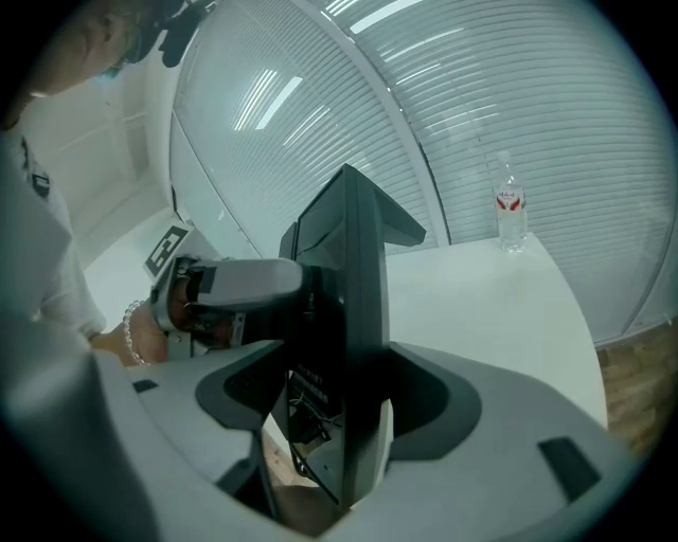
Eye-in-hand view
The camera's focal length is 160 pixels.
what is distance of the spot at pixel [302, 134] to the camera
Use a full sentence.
Seen from the camera, the spot at pixel [302, 134] lies at a depth of 46.7 cm.
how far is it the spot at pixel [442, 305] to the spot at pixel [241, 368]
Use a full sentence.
A string stretched from the spot at pixel [442, 305] to the spot at pixel [241, 368] would measure 36.5 cm.
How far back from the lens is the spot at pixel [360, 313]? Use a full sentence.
Looking through the camera, the spot at pixel [360, 313] is about 9.2 cm away.
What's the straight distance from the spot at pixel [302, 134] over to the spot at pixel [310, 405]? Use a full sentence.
The vector from the spot at pixel [302, 134] to the spot at pixel [310, 405] has a length of 69.6 cm.
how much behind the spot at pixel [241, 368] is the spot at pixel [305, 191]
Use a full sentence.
From the camera, the spot at pixel [305, 191] is more distant than the spot at pixel [241, 368] by 55.2 cm.
